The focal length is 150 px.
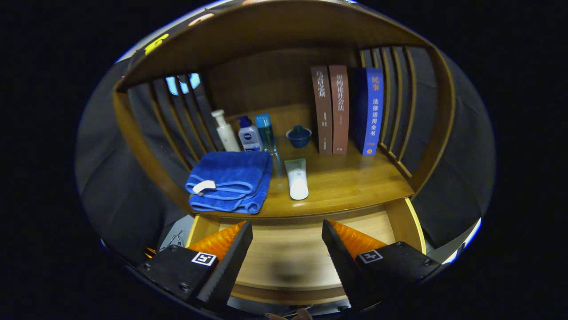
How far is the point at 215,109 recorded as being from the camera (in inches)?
17.66

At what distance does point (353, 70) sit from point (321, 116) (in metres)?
0.20

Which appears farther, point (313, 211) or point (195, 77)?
point (195, 77)

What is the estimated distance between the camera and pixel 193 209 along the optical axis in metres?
0.29

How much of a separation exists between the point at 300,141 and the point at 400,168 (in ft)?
0.93

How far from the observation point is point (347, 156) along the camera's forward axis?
371 millimetres

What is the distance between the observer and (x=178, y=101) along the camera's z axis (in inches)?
10.56

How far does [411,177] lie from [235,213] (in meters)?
0.40

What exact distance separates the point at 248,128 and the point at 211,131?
5.85 inches

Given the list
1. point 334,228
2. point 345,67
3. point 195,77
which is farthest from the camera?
point 195,77

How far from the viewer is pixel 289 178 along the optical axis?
0.32 m

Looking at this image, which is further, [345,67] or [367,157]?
[367,157]

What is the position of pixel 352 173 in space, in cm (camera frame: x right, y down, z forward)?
(15.2, 2.0, 31.3)

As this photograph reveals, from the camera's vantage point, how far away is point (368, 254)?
6.2 centimetres

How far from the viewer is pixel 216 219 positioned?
1.178 ft

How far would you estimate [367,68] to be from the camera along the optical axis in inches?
8.07

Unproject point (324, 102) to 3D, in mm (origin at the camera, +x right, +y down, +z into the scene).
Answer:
(82, -161, 289)

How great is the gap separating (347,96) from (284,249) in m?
0.43

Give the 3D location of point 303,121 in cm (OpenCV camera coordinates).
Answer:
(5.6, -17.8, 48.4)

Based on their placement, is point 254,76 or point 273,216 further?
point 254,76

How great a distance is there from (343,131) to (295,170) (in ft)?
0.53

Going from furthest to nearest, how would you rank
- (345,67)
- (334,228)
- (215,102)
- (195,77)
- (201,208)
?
(215,102) > (195,77) > (201,208) > (345,67) > (334,228)

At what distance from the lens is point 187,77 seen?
274 millimetres
